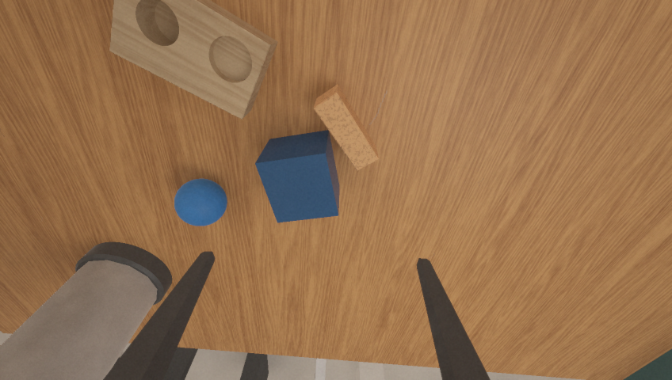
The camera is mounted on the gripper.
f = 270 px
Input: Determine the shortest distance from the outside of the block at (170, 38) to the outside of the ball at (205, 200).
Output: Approximately 0.067m
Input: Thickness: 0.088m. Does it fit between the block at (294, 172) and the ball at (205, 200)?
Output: No
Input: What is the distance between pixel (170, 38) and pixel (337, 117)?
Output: Approximately 0.119m
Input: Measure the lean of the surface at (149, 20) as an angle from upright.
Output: Approximately 0 degrees
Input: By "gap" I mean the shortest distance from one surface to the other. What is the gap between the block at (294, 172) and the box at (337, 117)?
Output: Approximately 0.006m
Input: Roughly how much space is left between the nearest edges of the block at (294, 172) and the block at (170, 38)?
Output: Approximately 0.025m
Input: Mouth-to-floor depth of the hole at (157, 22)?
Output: Approximately 0.018m
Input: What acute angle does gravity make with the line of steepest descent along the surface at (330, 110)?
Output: Approximately 90 degrees
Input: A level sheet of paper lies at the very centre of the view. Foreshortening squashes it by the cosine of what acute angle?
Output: Approximately 33 degrees
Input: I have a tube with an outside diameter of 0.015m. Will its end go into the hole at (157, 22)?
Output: Yes
